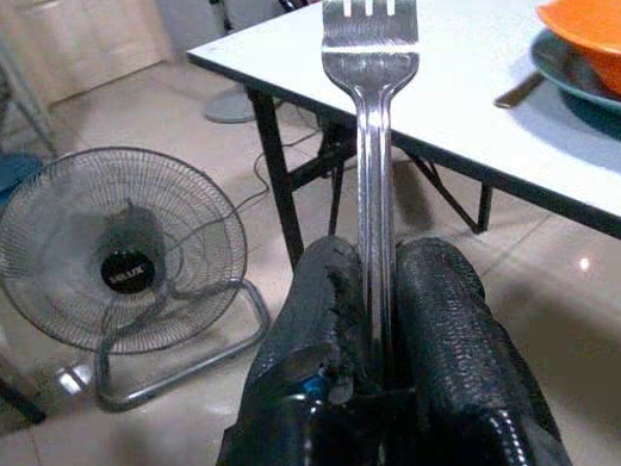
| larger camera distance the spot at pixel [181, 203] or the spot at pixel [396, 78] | the spot at pixel [181, 203] |
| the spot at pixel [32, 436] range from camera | 1011 millimeters |
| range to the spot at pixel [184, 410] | 962 millimeters |
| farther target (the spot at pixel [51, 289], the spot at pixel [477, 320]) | the spot at pixel [51, 289] |
